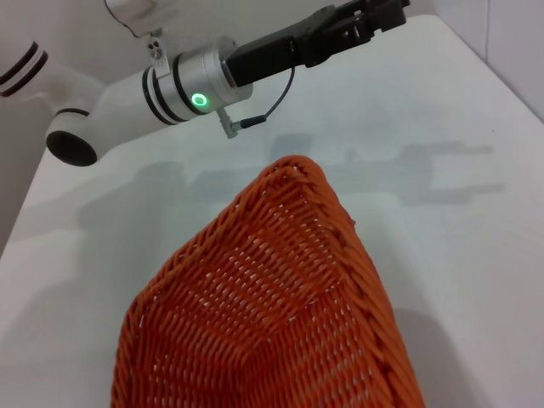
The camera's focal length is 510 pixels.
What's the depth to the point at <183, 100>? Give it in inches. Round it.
17
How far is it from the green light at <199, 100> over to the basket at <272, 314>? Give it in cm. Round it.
19
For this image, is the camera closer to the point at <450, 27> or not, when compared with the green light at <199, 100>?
no
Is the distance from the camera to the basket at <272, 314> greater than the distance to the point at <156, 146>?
no
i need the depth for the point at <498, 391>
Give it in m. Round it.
0.34
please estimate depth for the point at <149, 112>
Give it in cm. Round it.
45
